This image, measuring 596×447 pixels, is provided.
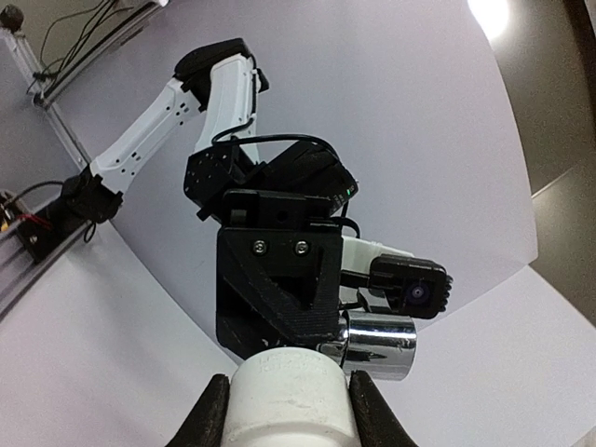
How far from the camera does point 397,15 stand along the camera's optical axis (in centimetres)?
54.1

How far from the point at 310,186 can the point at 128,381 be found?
47.9cm

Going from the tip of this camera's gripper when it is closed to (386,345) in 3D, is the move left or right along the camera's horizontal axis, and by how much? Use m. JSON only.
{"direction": "right", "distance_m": 0.035}

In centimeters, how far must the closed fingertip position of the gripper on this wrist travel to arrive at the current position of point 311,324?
2.3

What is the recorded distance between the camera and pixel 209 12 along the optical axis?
1.710 ft

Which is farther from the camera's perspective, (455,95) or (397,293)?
(455,95)

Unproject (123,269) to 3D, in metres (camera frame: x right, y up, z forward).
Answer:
(-0.358, -0.097, 0.619)

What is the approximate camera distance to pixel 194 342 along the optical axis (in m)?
0.72

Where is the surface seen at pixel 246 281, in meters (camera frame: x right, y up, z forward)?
(-0.019, -0.025, 0.135)

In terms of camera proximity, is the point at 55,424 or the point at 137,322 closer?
the point at 55,424

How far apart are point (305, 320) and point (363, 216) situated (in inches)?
24.82

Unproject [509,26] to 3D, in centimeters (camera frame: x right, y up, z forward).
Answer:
(82.7, 74.7, 85.5)

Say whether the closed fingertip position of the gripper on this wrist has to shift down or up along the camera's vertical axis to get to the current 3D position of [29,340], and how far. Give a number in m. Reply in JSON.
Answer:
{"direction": "down", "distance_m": 0.112}

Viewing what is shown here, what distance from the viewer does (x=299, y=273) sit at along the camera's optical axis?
15.7 centimetres

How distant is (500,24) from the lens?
854 mm

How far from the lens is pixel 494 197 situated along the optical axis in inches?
28.43

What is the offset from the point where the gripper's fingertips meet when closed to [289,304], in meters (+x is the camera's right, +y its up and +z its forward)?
(-0.003, 0.021, 0.025)

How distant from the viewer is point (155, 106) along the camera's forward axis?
0.43 meters

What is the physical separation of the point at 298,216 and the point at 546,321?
871 millimetres

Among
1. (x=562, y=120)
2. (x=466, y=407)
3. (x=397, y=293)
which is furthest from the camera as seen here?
(x=562, y=120)

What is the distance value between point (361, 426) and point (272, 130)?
2.004 feet

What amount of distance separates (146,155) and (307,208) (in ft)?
1.19

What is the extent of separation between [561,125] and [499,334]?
39.56 inches

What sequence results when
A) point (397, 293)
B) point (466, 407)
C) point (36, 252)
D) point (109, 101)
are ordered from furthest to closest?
point (466, 407), point (109, 101), point (36, 252), point (397, 293)

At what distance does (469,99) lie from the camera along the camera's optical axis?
619 mm

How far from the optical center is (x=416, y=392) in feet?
2.38

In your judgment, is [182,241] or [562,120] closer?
[182,241]
